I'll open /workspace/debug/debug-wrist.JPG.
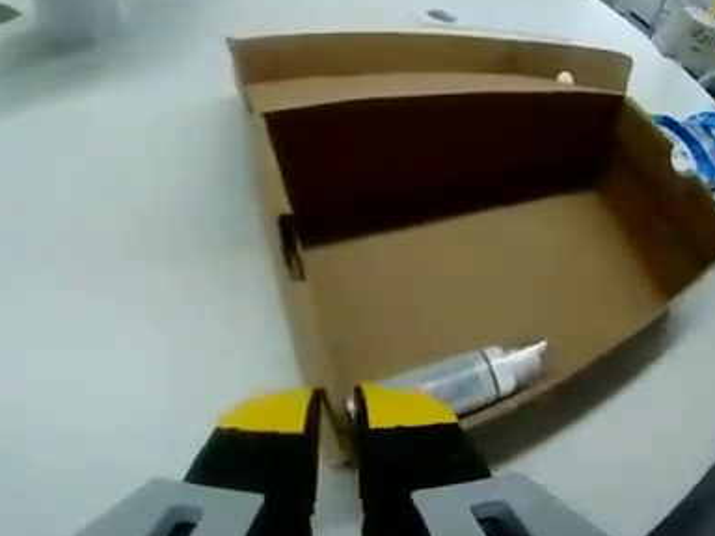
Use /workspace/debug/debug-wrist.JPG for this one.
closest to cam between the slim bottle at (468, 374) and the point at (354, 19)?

the slim bottle at (468, 374)

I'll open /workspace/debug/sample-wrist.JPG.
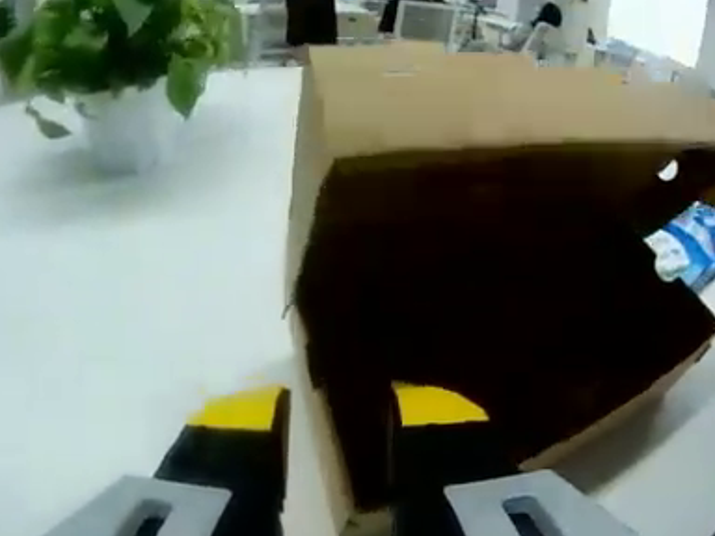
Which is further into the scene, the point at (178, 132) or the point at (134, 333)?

the point at (178, 132)

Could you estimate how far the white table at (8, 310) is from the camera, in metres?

~0.272 metres

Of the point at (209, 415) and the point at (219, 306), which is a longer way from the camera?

the point at (219, 306)

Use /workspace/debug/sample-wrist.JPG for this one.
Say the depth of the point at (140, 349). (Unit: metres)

~0.276 metres

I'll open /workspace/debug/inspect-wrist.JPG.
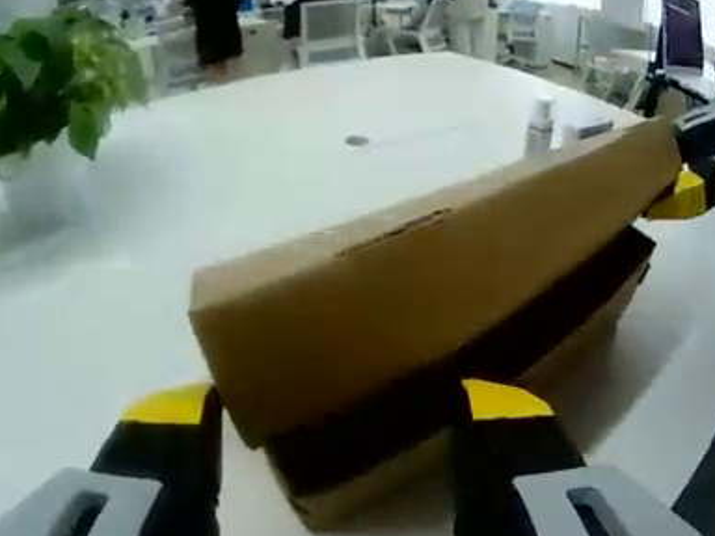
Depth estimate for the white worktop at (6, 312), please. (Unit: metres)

~0.306 metres

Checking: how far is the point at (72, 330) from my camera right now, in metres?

~0.299 metres

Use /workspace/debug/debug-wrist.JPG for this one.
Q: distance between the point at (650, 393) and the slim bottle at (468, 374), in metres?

~0.163 metres

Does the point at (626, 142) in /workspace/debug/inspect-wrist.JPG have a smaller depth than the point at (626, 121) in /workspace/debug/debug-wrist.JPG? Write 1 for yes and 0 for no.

1

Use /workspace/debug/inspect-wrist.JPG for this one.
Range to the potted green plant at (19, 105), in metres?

~0.291 metres

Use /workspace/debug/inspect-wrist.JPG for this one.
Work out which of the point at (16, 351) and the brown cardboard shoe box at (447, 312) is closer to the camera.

the brown cardboard shoe box at (447, 312)

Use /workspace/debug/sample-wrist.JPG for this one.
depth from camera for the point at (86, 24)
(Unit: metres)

~0.293 metres

